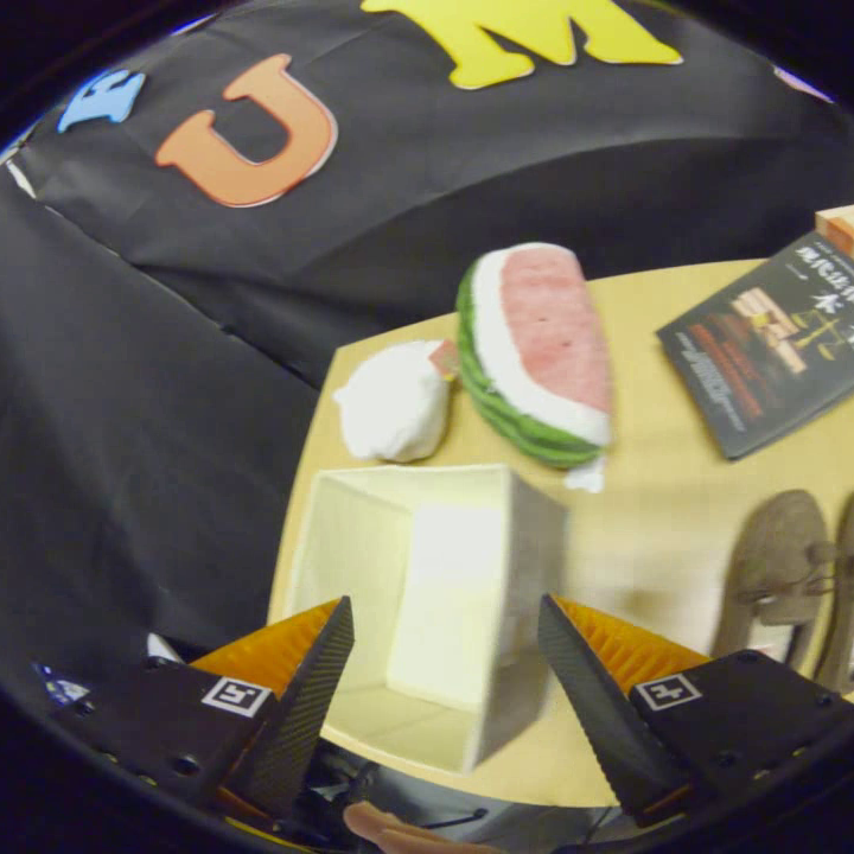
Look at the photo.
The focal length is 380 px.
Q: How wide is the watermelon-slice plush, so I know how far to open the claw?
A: About 5 in across.
